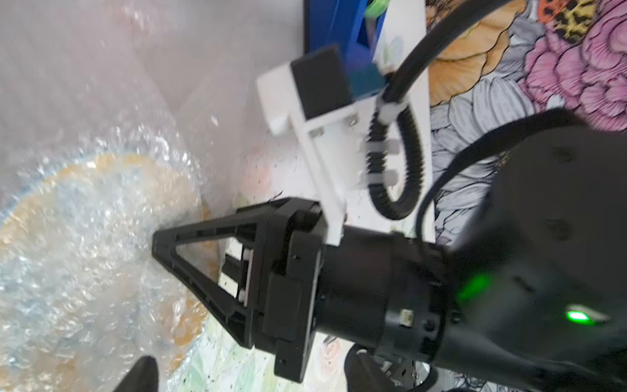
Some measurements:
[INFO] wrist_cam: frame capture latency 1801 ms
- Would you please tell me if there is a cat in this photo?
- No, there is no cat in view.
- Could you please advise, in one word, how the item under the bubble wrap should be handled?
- Gently
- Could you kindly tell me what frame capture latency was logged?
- 1801 ms
- I want the depth gap: how far behind the spot located at (x=89, y=288) is the spot at (x=578, y=41)?
- approx. 17.0 inches
- is the spot at (x=179, y=332) nearer to camera compared to the spot at (x=179, y=261)
Return a boolean.
- false
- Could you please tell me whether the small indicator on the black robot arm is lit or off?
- The indicator is lit.
